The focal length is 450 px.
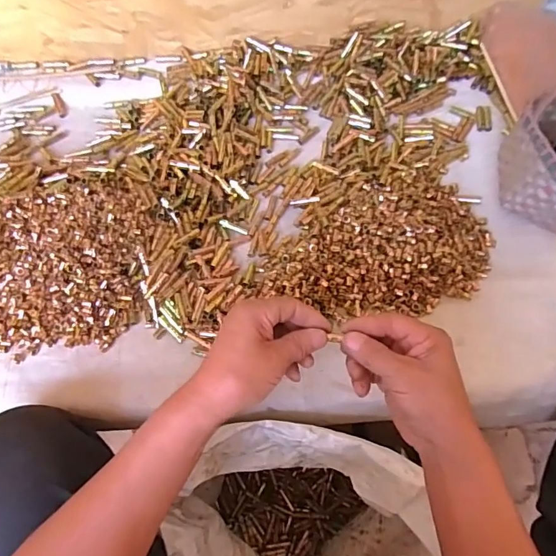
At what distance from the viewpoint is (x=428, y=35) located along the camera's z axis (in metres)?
0.74

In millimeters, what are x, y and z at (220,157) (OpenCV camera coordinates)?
(-82, -168, 640)

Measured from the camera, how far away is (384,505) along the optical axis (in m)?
0.46

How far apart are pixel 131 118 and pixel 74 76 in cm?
14.1

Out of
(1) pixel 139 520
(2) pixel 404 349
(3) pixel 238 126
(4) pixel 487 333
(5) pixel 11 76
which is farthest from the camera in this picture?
(5) pixel 11 76

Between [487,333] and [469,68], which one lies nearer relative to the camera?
[487,333]

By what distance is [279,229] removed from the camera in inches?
23.82

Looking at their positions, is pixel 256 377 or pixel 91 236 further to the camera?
pixel 91 236

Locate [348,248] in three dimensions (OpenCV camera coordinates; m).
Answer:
(0.087, -0.035, 0.561)

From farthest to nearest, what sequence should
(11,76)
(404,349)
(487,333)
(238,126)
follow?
(11,76), (238,126), (487,333), (404,349)

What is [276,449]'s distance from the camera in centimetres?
48.8

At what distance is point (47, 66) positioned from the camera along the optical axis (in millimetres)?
748

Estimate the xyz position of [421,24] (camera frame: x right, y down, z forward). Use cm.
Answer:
(22.3, -39.3, 72.9)

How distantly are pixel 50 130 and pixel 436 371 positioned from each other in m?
0.66

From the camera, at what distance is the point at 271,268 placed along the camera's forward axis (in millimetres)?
565

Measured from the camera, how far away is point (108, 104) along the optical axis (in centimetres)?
71.7

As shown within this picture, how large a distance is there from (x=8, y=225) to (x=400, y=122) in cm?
56.9

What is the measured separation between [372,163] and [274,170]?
139 millimetres

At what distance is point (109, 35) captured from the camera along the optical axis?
0.71 m

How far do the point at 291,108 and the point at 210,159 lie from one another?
17.0cm

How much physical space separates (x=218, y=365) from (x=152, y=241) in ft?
0.85

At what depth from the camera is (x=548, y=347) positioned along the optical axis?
50.1cm
